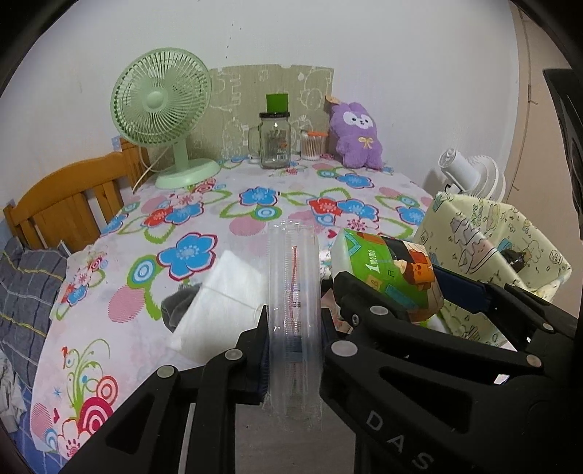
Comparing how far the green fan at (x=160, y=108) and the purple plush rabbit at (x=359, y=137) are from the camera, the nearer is the green fan.
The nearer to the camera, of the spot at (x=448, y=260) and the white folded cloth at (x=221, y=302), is the white folded cloth at (x=221, y=302).
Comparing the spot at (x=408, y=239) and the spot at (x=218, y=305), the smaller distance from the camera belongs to the spot at (x=218, y=305).
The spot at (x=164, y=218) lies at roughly 34.2 centimetres from the camera.
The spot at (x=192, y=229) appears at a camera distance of 31.5 centimetres.
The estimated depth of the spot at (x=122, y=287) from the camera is 21.8 centimetres.
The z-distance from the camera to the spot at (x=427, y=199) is 42.0 centimetres.
